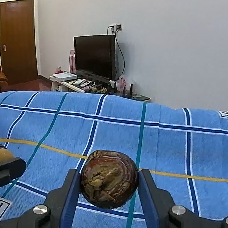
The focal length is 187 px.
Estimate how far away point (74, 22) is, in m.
2.27
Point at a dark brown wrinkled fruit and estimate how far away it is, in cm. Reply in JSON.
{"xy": [108, 183], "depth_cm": 10.8}
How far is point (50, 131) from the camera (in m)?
0.31
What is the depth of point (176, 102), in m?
1.36
